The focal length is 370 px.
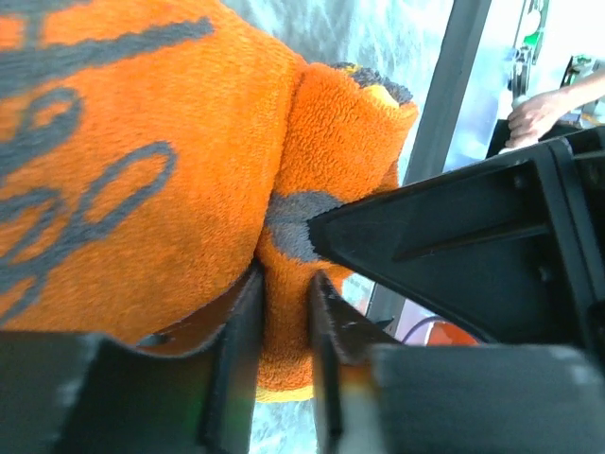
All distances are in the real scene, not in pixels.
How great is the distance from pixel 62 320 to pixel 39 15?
66 millimetres

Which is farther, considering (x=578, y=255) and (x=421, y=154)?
(x=421, y=154)

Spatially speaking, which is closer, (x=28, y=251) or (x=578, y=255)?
(x=28, y=251)

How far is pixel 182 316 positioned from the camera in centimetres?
11.8

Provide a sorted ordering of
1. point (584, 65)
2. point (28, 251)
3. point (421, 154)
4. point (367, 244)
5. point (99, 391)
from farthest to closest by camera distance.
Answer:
point (584, 65) > point (421, 154) > point (367, 244) > point (28, 251) > point (99, 391)

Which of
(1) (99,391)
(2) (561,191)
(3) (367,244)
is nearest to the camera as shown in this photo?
(1) (99,391)

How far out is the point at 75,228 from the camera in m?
0.09

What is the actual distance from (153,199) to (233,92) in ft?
0.12

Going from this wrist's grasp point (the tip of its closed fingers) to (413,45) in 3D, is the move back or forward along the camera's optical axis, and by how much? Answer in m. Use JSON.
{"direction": "forward", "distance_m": 0.090}

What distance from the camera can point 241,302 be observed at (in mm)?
102

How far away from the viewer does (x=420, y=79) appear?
0.27 metres

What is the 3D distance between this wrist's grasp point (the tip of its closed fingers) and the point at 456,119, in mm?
329

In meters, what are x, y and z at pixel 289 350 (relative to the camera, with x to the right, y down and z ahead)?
(-0.004, 0.045, 0.138)

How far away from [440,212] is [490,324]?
0.135 feet

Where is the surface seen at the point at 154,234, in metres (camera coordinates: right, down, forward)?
(-0.040, 0.001, 0.101)

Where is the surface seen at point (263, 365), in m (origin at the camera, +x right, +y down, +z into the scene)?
(-0.014, 0.051, 0.139)

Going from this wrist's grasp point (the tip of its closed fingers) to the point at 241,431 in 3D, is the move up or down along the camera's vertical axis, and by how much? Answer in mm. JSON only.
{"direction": "down", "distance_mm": 39}

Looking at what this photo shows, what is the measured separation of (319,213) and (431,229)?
1.54 inches

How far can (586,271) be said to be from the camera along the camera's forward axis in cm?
10.1

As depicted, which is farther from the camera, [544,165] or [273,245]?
[273,245]

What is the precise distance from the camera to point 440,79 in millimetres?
311

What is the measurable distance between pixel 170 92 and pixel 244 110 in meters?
0.03

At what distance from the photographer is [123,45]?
7.9cm

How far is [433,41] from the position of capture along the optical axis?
0.27 meters

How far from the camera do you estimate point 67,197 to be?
0.08 metres

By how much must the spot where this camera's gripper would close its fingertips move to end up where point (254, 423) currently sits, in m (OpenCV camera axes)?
(-0.020, 0.091, 0.057)

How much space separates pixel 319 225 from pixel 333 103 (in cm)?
4.2
